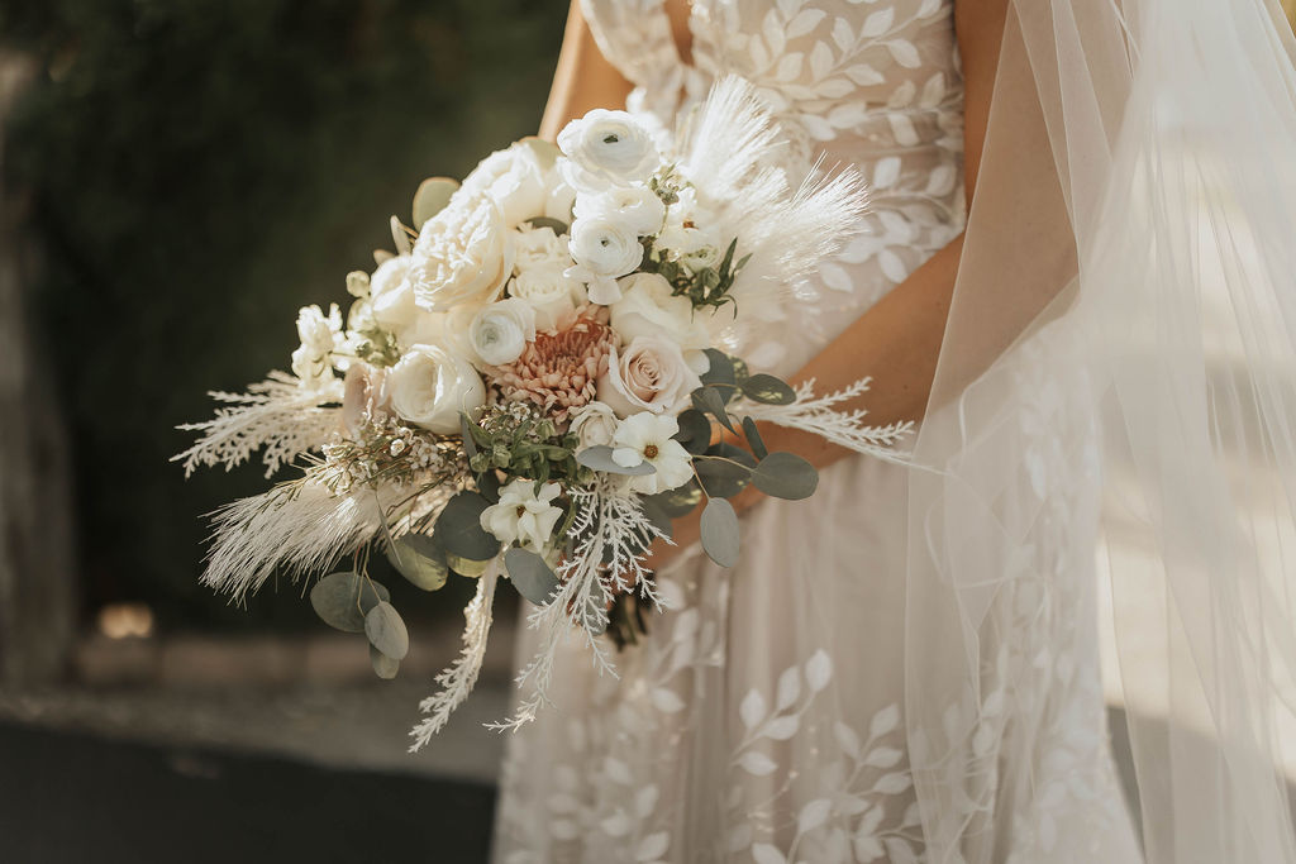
Question: How far into the scene is the bridal bouquet, counting from the camera?
Answer: 878mm.

Question: I'd like to know the distance between the spot at pixel (417,415) and the white painted fern frond at (589,587).
Answer: 146mm.

Question: Tell me the distance between the camera and the small white filler flower at (652,450).
Answer: 871mm.

